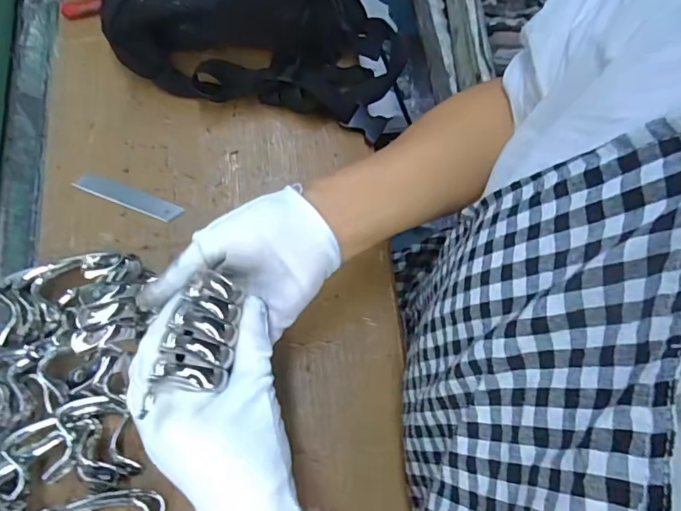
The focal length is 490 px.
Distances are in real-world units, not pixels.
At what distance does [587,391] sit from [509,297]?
0.189ft

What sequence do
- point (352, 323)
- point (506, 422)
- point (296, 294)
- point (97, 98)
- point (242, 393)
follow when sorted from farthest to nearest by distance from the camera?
point (97, 98) → point (352, 323) → point (296, 294) → point (242, 393) → point (506, 422)

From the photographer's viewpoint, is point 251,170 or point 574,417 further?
point 251,170

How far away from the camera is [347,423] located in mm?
402

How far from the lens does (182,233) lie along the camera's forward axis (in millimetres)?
441

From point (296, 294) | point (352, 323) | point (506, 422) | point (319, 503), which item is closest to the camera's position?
point (506, 422)

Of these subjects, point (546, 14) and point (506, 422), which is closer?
point (506, 422)

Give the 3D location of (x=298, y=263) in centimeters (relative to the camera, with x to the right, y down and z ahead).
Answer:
(-2.8, 0.5, 31.0)

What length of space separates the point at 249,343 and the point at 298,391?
137 millimetres

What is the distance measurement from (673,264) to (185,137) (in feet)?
1.360

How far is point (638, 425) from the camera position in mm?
167

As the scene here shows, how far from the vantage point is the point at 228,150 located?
0.468 meters

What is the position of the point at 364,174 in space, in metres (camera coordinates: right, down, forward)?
(0.015, -0.055, 0.338)

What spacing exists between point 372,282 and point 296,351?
0.297ft

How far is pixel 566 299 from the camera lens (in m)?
0.204

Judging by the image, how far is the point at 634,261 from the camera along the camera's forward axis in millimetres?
188

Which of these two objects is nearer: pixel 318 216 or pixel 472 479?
pixel 472 479

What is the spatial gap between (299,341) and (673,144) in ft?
0.987

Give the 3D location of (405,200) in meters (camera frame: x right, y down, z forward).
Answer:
(0.044, -0.038, 0.346)

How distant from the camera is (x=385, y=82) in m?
0.506

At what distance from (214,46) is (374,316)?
0.303m

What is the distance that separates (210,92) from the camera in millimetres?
465

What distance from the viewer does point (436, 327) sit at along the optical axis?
0.302 meters
